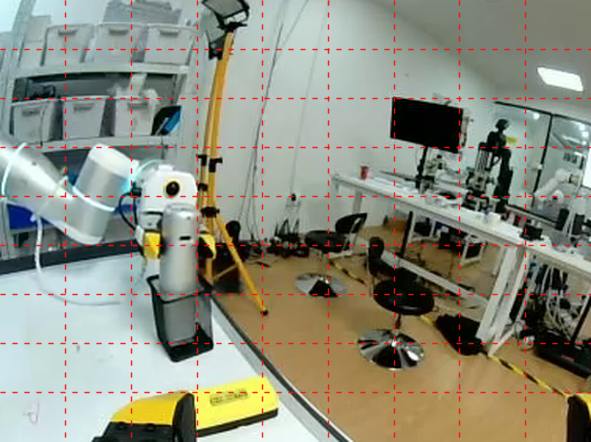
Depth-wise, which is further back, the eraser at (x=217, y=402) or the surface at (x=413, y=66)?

The surface at (x=413, y=66) is the farther one.

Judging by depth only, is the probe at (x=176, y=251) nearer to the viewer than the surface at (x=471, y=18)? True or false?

true

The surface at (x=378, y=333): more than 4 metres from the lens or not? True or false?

false

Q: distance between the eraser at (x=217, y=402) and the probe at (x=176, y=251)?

It's about 0.18 metres.

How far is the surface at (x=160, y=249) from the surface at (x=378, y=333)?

I'd say 1.63 metres.

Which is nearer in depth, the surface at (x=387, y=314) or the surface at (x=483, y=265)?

Pretty sure it's the surface at (x=387, y=314).

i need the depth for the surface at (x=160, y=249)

It's roughly 0.39 metres from the lens.

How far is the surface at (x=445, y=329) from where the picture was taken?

Roughly 1.84 metres.

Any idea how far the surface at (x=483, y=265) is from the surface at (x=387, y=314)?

The distance is about 1.79 metres.

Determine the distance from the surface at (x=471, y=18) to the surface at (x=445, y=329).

Best guess: 3.20 metres.

